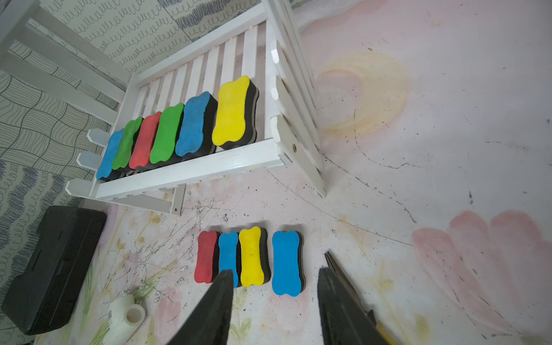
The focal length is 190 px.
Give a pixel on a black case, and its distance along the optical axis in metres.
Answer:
[51,268], 0.408 metres

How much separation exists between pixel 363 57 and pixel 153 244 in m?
0.506

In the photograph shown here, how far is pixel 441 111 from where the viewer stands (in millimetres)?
245

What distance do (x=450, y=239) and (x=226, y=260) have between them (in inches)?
10.75

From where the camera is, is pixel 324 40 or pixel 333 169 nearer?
pixel 333 169

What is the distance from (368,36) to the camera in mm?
329

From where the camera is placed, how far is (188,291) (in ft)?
1.038

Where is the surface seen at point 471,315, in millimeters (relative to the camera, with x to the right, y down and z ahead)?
(184, 127, 179)

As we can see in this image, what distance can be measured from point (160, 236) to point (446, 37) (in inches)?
22.47

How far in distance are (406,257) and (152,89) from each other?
0.423 metres

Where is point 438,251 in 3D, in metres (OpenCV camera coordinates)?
(0.174, 0.081, 0.203)

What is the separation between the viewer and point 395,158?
250 millimetres

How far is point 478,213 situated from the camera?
199 millimetres

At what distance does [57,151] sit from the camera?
0.573 metres

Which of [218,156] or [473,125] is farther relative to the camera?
[473,125]

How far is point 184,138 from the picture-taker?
20.3 cm

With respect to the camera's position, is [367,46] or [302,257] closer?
[302,257]

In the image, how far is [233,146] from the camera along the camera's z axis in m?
0.183
